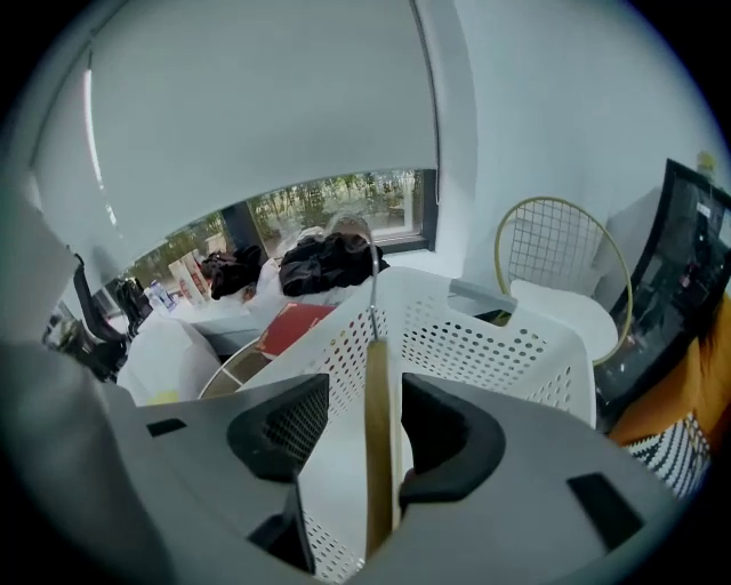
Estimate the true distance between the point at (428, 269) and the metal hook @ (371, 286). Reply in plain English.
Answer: Straight line: 23.0 inches.
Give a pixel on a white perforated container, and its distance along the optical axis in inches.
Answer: (503, 344), 7.0 inches
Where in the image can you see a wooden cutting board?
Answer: I'd need a view that shows the wooden cutting board, and this one doesn't.
